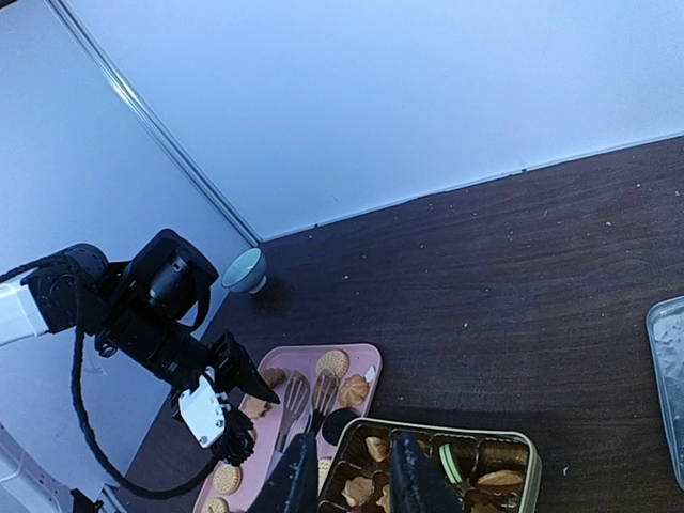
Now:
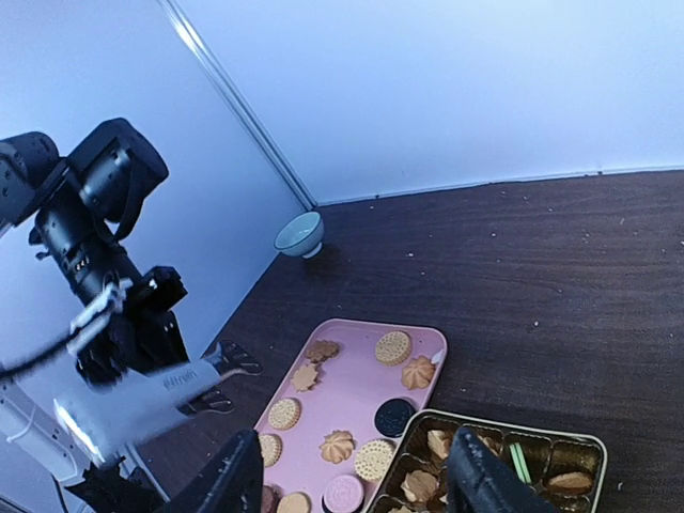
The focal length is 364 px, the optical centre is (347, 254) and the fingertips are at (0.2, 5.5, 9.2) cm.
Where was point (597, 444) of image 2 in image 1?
[523, 439]
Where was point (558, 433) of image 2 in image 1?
[483, 431]
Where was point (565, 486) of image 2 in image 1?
[496, 484]
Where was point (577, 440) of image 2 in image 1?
[502, 437]
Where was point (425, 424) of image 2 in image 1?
[362, 432]
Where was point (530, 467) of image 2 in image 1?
[462, 466]
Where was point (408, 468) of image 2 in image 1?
[349, 475]
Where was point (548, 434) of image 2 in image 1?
[474, 433]
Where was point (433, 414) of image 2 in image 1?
[366, 422]
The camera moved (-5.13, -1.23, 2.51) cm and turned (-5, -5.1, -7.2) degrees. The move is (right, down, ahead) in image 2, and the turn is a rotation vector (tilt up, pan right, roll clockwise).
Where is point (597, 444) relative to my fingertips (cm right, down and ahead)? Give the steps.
In image 1: (523, 439)
Lens distortion: too large to triangulate
Depth by eye ≈ 20.5 cm
Right of the camera ≈ 19.2 cm
Down from the camera ≈ 14.5 cm
Offset = (right, down, depth) - fingertips = (19.2, 14.5, 20.5) - (0.2, 5.5, 9.2) = (19.0, 9.0, 11.3) cm
Between the fingers? no
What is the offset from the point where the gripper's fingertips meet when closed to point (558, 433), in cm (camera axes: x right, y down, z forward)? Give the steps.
In image 1: (483, 431)
Lens distortion: too large to triangulate
Depth by eye ≈ 22.6 cm
Right of the camera ≈ 16.5 cm
Down from the camera ≈ 14.0 cm
Offset = (right, down, depth) - fingertips = (16.5, 14.0, 22.6) - (0.2, 5.5, 9.2) = (16.3, 8.5, 13.4) cm
Between the fingers? no
